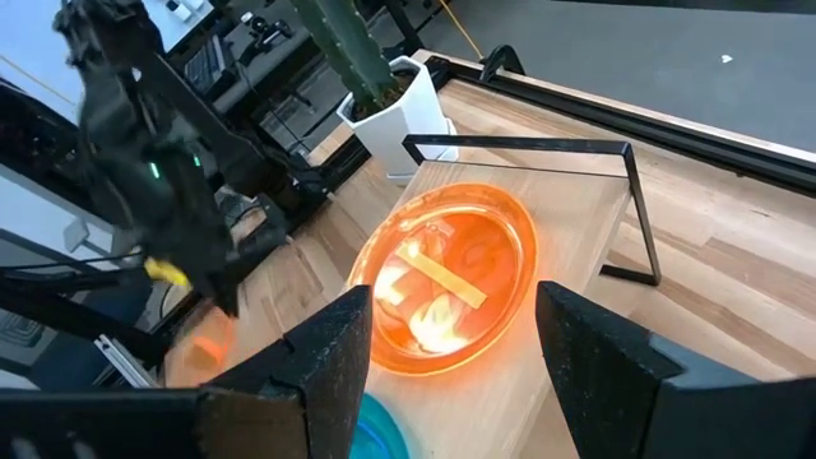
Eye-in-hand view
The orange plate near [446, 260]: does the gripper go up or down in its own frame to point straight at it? down
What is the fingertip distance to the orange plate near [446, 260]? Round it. 8 inches
